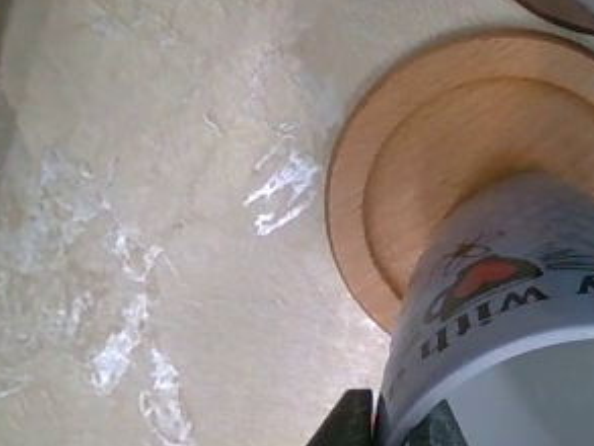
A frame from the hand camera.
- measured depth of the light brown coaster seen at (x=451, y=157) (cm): 19.4
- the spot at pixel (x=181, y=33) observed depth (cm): 20.2
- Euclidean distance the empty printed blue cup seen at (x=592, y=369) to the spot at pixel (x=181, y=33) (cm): 12.6
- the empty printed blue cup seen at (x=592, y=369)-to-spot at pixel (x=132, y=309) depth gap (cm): 6.2
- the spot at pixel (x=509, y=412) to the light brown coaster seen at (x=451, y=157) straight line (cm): 6.4
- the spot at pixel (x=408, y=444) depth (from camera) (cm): 11.0
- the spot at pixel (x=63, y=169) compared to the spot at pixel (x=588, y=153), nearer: spot at pixel (x=588, y=153)
